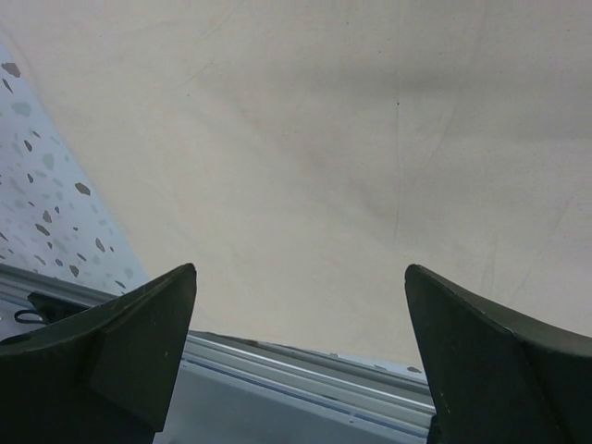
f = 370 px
point (6, 173) camera range: 398 mm
point (55, 245) range from camera: 457 mm
camera range to point (93, 132): 304 mm
less depth (point (89, 178) vs point (98, 55)): point (98, 55)
sensor-to-point (559, 134) distance: 179 mm
point (512, 191) distance to camera: 204 mm
